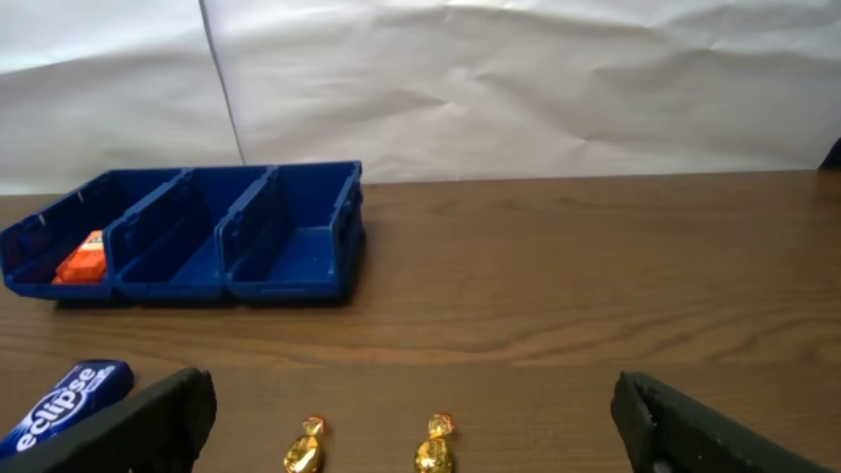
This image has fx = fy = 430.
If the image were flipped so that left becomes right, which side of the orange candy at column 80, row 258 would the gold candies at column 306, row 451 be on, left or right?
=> Left.
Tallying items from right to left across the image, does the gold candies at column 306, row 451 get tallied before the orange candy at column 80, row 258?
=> Yes.
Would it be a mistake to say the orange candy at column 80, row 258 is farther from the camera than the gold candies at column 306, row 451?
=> No.
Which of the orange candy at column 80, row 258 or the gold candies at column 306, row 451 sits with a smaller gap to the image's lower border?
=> The gold candies.
